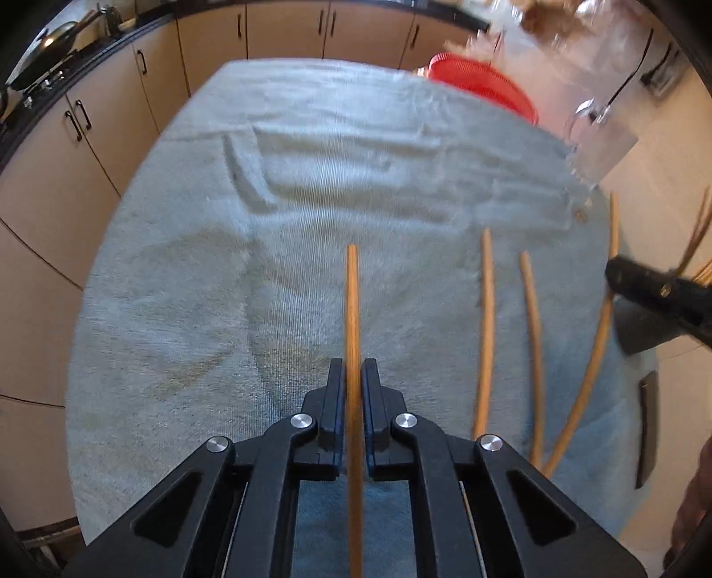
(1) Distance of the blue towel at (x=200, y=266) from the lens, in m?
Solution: 0.159 m
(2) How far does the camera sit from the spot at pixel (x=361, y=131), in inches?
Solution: 9.3 in
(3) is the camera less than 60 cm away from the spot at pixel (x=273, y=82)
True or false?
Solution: true
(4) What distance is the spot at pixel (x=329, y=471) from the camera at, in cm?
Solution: 6.7 cm
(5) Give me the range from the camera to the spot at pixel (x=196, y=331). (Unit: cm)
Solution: 14.4 cm
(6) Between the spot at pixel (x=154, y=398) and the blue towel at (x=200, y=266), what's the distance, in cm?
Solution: 9.0 cm
